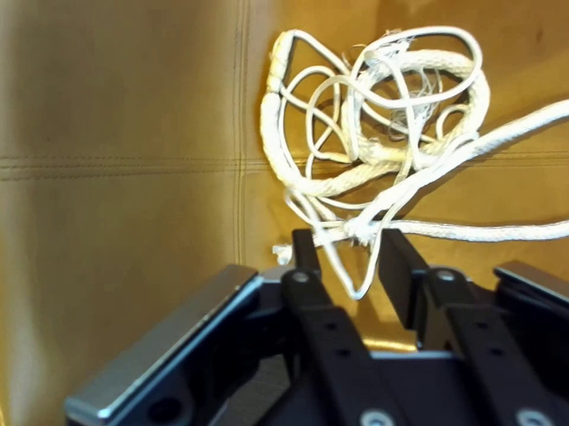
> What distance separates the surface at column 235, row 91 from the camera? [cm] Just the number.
44.1
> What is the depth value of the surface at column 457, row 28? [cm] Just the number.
41.0
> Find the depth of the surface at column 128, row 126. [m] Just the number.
0.335
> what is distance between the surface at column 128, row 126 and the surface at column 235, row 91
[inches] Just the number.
5.5
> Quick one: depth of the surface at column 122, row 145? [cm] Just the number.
33.1
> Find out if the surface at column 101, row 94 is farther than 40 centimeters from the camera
No
